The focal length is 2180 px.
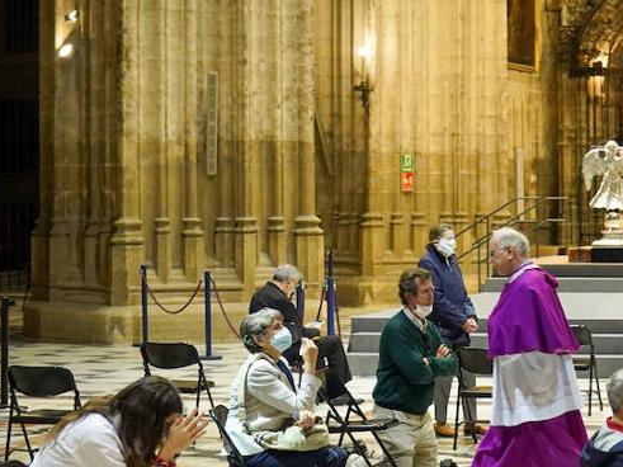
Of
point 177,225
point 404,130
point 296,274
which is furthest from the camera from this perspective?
point 404,130

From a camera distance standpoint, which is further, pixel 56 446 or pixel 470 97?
pixel 470 97

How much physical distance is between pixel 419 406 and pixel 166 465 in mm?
4643

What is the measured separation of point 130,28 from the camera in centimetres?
2427

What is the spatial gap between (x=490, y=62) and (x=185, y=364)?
1743 cm

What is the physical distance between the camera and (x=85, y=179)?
25.1 meters

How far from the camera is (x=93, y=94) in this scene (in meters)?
24.7

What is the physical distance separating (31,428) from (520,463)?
17.3ft

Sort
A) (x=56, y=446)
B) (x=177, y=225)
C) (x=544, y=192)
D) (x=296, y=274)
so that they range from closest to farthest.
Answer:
(x=56, y=446) < (x=296, y=274) < (x=177, y=225) < (x=544, y=192)

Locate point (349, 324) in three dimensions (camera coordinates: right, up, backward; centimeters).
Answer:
(45, -107, -2564)

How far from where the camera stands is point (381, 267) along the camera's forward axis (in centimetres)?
2871

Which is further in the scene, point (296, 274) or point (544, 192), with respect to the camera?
point (544, 192)

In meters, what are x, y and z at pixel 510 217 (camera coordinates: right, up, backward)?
(2.77, 0.22, -30.28)

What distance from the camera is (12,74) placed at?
119 feet

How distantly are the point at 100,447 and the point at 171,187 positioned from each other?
16.4m

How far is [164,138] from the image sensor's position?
24.6 m

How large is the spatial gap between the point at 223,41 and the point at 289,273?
11.4 m

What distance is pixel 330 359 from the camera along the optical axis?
44.4ft

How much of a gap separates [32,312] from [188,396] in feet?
25.6

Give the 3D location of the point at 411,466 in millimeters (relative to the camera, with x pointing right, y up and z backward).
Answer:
(606, -1408, -13118)

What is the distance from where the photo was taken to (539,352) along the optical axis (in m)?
11.7

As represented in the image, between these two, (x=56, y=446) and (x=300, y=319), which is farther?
(x=300, y=319)

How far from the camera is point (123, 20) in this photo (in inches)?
954
